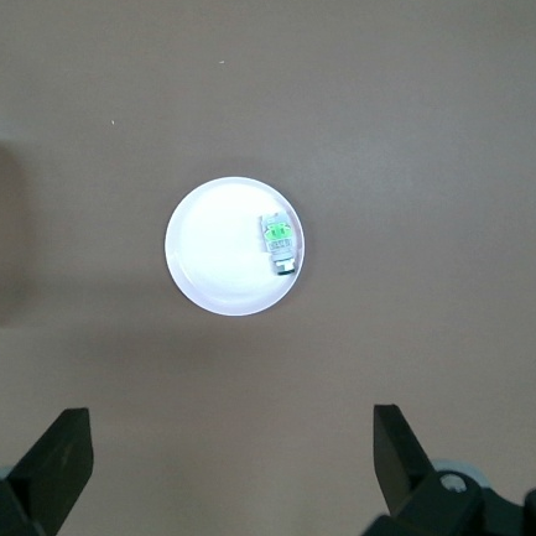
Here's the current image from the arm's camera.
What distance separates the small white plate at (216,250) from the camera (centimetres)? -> The small white plate at (216,250) sits about 64.6 cm away.
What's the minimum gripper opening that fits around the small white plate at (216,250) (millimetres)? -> Something like 184 mm.
